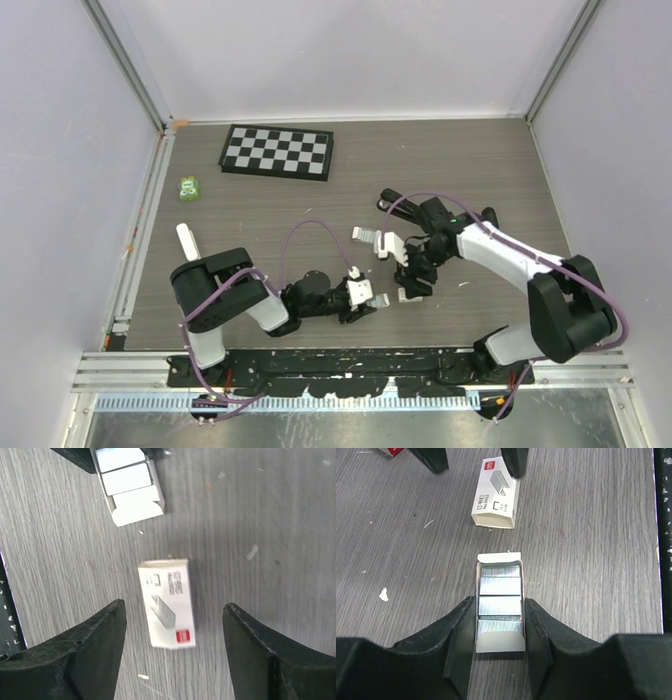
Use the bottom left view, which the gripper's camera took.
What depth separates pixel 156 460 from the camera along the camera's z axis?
0.158 metres

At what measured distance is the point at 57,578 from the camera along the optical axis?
0.196 metres

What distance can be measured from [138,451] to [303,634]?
15.0 centimetres

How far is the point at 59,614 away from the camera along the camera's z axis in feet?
0.675

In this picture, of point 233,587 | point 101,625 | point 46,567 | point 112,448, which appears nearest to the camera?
point 101,625

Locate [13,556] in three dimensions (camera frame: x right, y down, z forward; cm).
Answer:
(-11.0, -1.2, 19.7)

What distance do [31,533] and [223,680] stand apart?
17.1 cm

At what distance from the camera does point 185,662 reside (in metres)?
0.198

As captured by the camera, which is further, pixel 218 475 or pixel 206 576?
pixel 206 576

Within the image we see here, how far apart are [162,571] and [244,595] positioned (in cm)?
5.6

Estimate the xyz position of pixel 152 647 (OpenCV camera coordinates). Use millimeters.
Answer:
(-11, 54, 199)

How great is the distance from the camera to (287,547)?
15.8 centimetres

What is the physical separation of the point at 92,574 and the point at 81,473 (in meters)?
0.065

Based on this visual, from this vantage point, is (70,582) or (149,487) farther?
(70,582)

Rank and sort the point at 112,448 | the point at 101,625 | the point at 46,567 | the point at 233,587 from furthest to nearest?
the point at 46,567
the point at 233,587
the point at 112,448
the point at 101,625

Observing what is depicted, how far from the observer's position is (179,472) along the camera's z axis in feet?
0.517

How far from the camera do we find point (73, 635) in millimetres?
96

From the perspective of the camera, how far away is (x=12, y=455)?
0.571ft

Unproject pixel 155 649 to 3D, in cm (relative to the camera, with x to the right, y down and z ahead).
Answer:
(-0.9, 5.6, 19.9)

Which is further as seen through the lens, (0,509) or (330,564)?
(0,509)

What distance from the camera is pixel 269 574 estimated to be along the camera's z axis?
0.543 ft

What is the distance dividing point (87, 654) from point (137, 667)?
5.04 inches

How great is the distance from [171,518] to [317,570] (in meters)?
0.093
